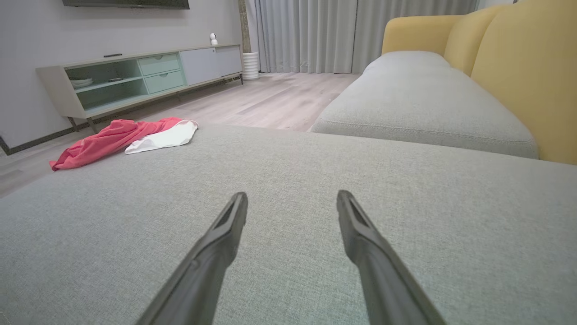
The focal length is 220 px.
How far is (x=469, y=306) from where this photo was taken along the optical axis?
0.501 ft

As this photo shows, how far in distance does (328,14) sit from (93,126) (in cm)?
336.5

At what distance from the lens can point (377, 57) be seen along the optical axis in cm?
333.0

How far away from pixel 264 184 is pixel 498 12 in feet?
5.284

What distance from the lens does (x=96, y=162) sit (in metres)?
0.405

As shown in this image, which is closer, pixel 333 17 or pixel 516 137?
pixel 516 137

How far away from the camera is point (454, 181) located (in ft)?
0.881

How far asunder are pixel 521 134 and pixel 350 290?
0.628 metres

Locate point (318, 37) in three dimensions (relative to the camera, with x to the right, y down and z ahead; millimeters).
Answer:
(478, -2272, 3493)

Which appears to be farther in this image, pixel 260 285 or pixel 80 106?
pixel 80 106

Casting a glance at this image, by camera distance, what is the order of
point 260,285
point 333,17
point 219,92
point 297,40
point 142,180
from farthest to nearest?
point 297,40, point 333,17, point 219,92, point 142,180, point 260,285

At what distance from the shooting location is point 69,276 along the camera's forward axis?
0.689 ft

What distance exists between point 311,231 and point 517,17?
4.001 ft

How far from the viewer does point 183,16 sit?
2.456 m

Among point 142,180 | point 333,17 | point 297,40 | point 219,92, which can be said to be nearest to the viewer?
point 142,180

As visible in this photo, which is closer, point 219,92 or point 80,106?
point 80,106

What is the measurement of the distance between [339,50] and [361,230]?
4070 mm

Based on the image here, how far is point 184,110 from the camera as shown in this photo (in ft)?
7.057

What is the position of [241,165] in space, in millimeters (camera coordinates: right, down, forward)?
(-71, -23, 337)

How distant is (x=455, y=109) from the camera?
1.920 feet

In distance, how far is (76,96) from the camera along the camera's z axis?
152.9cm

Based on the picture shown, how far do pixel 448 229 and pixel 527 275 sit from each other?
0.063 metres

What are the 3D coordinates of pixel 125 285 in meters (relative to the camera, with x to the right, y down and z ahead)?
(-0.148, 0.094, 0.196)
